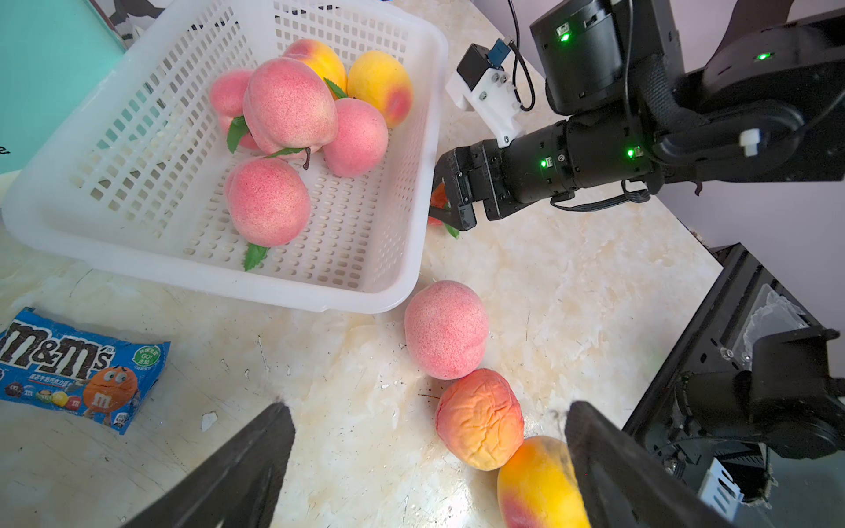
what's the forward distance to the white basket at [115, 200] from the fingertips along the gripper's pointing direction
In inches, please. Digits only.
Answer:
6.2
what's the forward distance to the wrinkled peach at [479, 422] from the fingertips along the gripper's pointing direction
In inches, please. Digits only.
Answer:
3.6
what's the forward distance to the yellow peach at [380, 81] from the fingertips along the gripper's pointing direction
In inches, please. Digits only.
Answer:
12.7
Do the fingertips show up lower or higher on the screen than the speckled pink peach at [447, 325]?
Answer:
Lower
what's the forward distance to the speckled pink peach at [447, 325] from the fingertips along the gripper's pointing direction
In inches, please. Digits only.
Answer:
5.1
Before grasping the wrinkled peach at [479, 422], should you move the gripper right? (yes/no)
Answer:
Yes
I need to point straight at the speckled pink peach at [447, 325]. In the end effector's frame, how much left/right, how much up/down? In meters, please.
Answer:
right: 0.018 and down: 0.071
